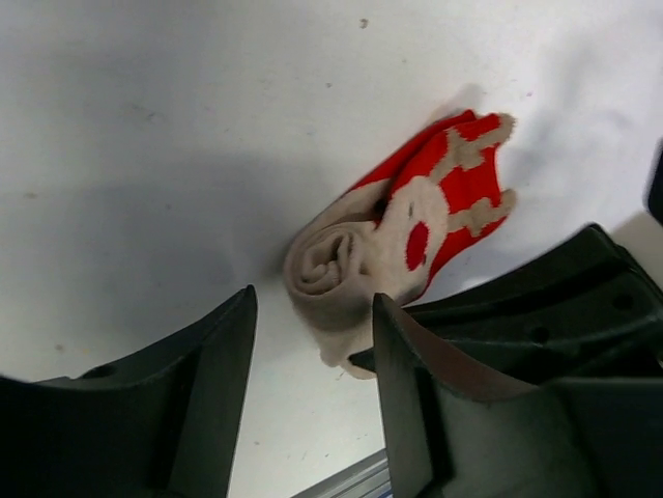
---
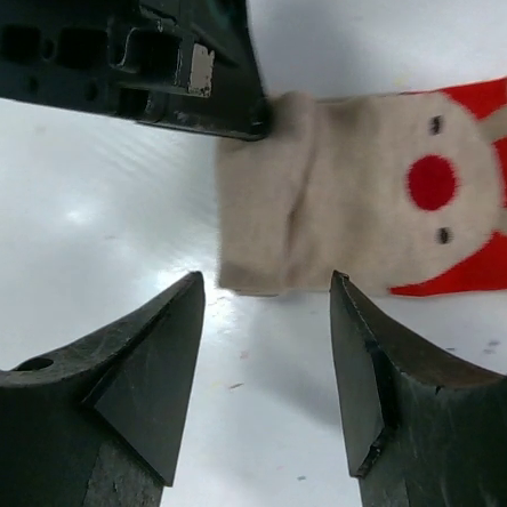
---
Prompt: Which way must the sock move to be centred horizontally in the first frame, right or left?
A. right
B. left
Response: B

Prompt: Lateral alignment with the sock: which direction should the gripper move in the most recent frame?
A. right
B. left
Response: A

